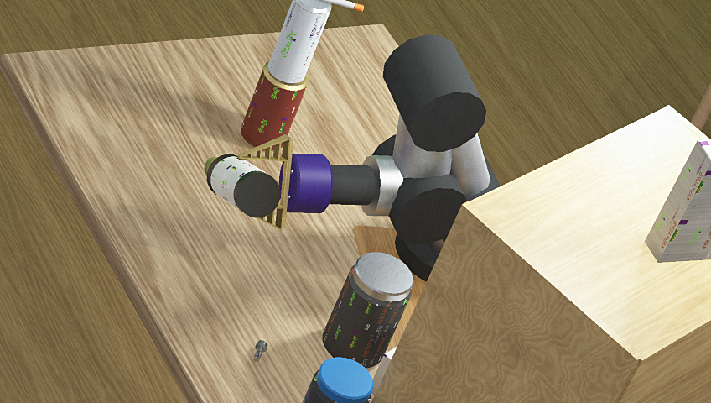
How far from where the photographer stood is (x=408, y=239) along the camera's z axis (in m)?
3.456

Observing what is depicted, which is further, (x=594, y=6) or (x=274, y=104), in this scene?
(x=594, y=6)

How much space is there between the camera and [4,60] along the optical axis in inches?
143.28

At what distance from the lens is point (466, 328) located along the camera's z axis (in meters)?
3.021

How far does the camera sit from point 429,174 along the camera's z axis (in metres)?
3.412

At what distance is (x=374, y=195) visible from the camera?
3.430m

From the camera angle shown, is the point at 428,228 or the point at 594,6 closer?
the point at 428,228

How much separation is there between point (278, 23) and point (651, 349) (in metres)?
2.761

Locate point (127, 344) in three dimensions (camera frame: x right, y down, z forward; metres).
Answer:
(-0.409, 0.257, 4.672)

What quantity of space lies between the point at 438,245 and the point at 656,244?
605 mm

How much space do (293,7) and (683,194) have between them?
776 millimetres

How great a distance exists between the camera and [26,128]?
502.5 centimetres

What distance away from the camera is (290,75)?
140.84 inches

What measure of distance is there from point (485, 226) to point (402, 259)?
24.80 inches

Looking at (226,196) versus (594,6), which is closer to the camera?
(226,196)

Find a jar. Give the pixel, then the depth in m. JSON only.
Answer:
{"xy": [368, 309], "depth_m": 3.318}

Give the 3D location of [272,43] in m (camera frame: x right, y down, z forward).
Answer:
(-0.123, -0.235, 3.861)

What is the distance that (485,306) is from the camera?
2.990 m
